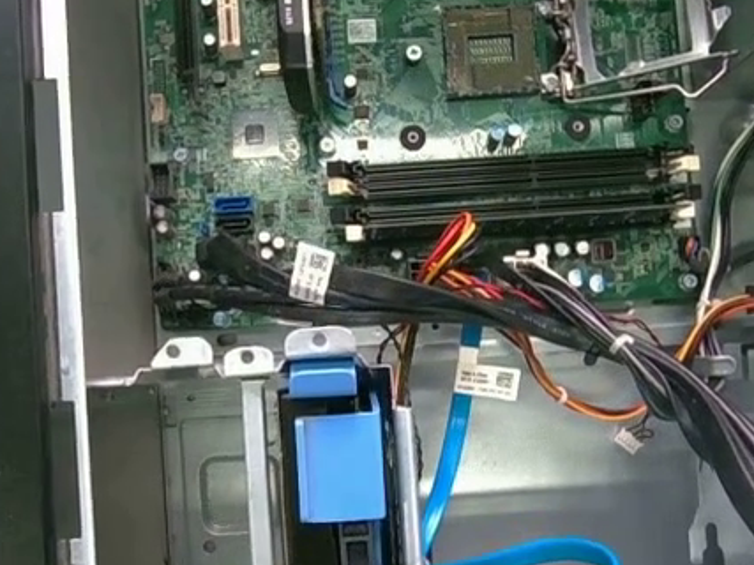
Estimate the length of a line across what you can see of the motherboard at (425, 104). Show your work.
Physical span: about 24.4 cm
Endpoints: (147, 104), (686, 104)
Apparent span = 686 - 147 = 539 px
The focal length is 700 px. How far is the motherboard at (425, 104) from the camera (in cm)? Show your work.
Distance = focal length * physical span / apparent span = 700 * 24.4 / 539 = 31.7 cm
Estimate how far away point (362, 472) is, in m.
0.17
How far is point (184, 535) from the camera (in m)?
0.33
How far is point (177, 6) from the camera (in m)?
0.31
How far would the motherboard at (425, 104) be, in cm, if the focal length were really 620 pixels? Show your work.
Distance = focal length * physical span / apparent span = 620 * 24.4 / 539 = 28.1 cm
